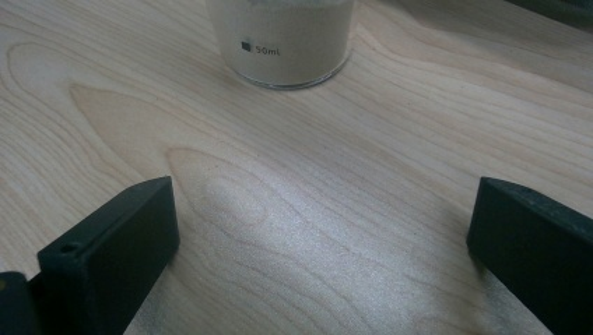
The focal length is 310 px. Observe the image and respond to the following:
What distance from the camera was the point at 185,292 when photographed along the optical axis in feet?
0.29

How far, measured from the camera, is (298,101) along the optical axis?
4.73 inches

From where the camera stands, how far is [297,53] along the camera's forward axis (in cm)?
10.7

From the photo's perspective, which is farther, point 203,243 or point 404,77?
point 404,77

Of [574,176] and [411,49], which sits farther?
[411,49]

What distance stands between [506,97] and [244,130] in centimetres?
10.4

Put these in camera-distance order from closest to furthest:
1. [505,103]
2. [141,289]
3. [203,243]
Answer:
1. [141,289]
2. [203,243]
3. [505,103]

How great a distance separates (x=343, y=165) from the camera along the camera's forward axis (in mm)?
107

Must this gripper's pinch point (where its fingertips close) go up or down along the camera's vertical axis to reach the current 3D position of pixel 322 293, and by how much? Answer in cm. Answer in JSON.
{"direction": "down", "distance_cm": 3.0}

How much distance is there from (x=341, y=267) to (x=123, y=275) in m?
0.06

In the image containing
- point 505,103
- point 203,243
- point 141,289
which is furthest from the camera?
point 505,103

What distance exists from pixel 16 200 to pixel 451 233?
0.471 ft

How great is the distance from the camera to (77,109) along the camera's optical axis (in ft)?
0.39

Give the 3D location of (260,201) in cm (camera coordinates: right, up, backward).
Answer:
(-1.2, -1.1, -10.1)

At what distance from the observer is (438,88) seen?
0.12 m

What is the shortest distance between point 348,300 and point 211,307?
39 mm

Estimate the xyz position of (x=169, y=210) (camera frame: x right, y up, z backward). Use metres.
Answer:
(-0.033, -0.011, -0.079)

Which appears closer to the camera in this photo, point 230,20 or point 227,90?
point 230,20

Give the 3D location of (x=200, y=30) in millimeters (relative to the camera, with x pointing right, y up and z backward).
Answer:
(-44, 64, -140)

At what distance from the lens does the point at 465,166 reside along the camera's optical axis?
10.6 centimetres

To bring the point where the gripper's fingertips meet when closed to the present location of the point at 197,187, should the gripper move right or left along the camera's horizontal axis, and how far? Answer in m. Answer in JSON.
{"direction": "left", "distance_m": 0.042}

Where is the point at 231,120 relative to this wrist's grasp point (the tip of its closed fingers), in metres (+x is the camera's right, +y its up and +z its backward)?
(-0.033, 0.025, -0.004)

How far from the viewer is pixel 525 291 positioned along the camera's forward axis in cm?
6.4

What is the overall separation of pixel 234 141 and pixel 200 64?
0.140ft

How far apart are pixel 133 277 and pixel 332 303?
5.2cm

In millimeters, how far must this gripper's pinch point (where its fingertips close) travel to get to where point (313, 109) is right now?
30

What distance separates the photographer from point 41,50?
0.14 m
